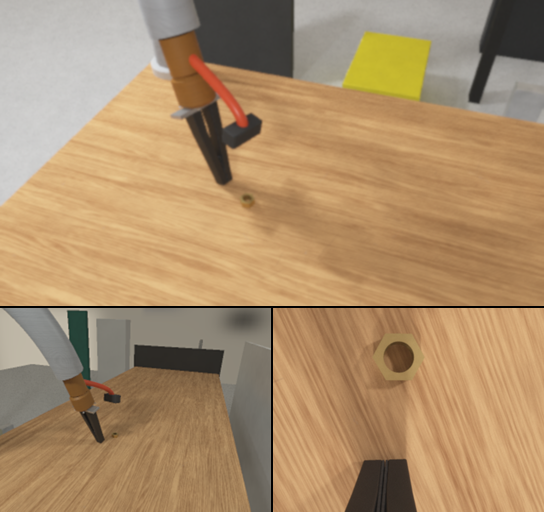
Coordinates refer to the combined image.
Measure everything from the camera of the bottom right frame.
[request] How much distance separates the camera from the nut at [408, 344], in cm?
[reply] 10.3 cm
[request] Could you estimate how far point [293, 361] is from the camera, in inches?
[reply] 4.3 in
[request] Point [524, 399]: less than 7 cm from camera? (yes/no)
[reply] No
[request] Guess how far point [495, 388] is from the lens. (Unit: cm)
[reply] 11.9 cm
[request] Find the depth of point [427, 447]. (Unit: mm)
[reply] 121 mm
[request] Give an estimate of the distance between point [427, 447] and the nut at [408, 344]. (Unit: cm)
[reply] 5.0 cm
